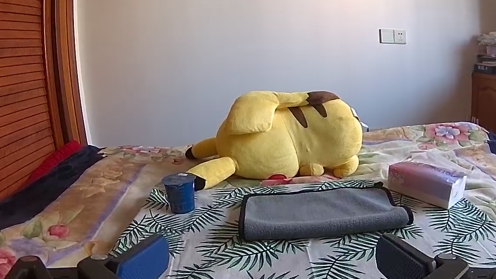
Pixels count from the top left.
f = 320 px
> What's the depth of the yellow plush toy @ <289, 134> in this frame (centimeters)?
That's 80.6 cm.
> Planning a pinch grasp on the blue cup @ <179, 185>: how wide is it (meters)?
My estimate is 0.054 m.
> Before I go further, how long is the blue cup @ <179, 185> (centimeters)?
It comes to about 7.8 cm.
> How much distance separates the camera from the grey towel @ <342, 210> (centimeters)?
56.4 cm from the camera.
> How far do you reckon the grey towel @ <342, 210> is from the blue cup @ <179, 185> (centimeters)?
Around 30.2 cm.
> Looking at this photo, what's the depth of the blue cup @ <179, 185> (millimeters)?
Roughly 580 mm from the viewpoint.
